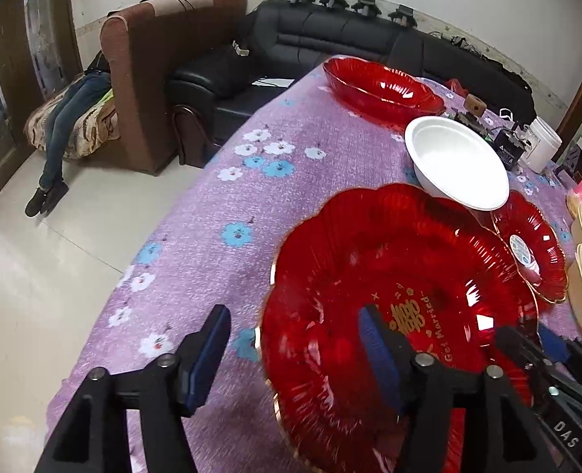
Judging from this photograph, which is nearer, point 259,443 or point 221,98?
point 259,443

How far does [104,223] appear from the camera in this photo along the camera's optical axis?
1.068m

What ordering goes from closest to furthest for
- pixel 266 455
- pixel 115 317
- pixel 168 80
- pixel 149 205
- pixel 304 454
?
pixel 304 454, pixel 266 455, pixel 115 317, pixel 168 80, pixel 149 205

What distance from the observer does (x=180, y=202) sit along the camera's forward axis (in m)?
0.197

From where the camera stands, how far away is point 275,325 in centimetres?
11.3

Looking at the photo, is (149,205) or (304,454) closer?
(304,454)

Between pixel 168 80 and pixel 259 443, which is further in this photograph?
pixel 168 80

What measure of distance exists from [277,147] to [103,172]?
5.239 ft

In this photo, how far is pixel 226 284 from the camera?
0.156 metres

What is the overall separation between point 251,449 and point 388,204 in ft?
0.592

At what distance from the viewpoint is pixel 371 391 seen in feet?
0.425

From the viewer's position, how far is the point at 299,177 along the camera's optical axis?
21.8cm

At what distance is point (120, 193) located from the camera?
1.178 meters

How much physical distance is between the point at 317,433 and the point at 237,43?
1676 millimetres

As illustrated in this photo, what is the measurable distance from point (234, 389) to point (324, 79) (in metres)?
0.443

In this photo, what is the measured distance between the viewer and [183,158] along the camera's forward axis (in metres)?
1.297

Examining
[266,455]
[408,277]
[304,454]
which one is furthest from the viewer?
[408,277]

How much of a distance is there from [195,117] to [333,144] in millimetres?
1064

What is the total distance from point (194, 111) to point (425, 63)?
3.989 ft

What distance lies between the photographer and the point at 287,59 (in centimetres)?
116.0

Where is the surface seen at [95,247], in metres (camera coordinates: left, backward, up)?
(0.968, -0.991, -0.049)

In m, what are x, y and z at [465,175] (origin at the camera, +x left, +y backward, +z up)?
(-0.201, -0.239, 0.072)

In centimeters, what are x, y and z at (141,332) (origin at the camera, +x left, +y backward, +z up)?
(9.2, -12.9, -5.8)
